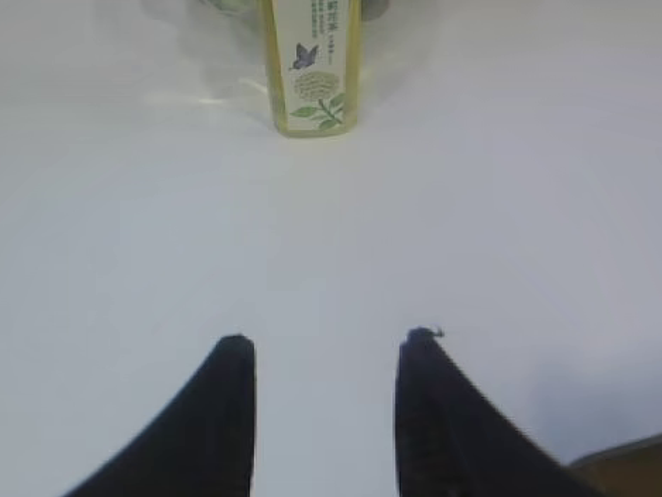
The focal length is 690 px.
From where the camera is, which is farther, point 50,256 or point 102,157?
point 102,157

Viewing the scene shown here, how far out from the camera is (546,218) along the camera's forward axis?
17.10 inches

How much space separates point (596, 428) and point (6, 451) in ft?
0.97

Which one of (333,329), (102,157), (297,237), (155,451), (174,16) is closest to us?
(155,451)

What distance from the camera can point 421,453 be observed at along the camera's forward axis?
0.328ft

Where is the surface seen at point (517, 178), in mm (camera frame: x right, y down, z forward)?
(121, -46, 452)

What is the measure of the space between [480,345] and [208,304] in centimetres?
15.4

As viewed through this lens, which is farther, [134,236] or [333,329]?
[134,236]

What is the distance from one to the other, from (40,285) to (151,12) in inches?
10.31

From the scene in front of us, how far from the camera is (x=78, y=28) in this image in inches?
21.43

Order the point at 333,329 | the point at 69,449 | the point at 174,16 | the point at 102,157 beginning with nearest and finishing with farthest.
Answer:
the point at 69,449
the point at 333,329
the point at 102,157
the point at 174,16

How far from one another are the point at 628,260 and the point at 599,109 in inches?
4.97

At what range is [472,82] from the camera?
505 mm

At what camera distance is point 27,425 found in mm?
363

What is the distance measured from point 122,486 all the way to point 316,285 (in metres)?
0.33

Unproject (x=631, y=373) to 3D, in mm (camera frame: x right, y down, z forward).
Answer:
(158, 65, 378)

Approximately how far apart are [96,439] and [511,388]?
0.705 feet

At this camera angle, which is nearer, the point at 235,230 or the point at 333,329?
the point at 333,329

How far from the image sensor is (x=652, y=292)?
40.5 centimetres

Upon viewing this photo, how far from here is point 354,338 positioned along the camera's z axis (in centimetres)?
38.9

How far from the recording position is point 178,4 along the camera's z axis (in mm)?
560

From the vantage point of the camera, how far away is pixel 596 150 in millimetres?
465

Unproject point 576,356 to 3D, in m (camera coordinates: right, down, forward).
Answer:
(0.131, 0.057, 0.383)
